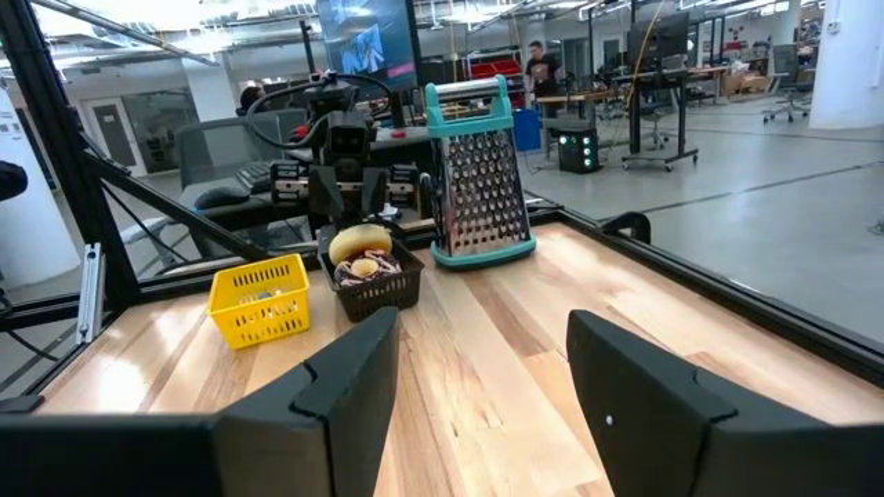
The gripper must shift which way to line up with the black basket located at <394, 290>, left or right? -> Left.
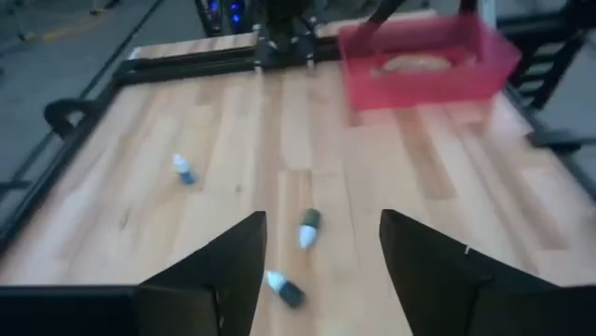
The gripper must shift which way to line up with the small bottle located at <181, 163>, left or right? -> Left.
